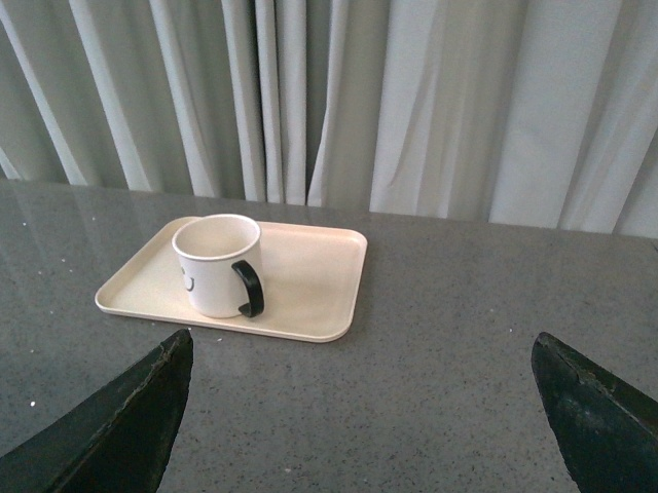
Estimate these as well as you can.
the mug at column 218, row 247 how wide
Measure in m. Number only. 0.082
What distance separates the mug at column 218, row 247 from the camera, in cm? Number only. 47.3
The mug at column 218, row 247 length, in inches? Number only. 4.6
